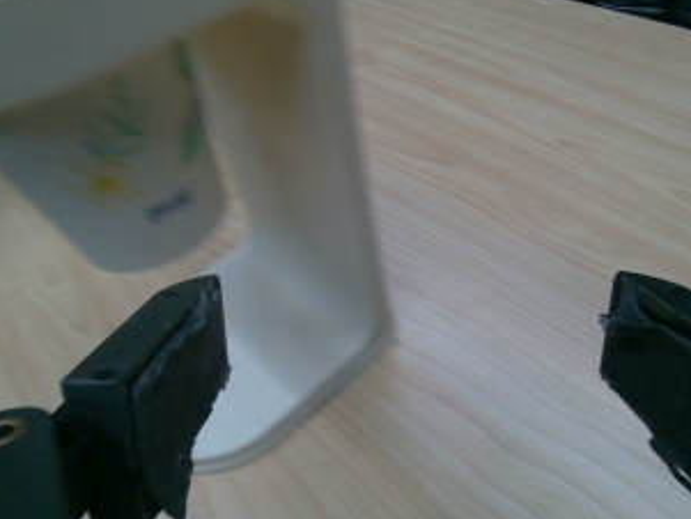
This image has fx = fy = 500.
Straight-line distance, the white stand at x=308, y=196 to the printed paper cup at x=118, y=182: 8 cm.
The spot at x=317, y=290 and the spot at x=184, y=184 sit about 11 cm from each other.
The camera sees the white stand at x=308, y=196 at a depth of 20 cm.
Between the spot at x=253, y=393 and the spot at x=343, y=343, the distance is 5 cm.
The camera sees the printed paper cup at x=118, y=182 at a depth of 13 cm.
The spot at x=441, y=219 sits 29 cm from the camera.
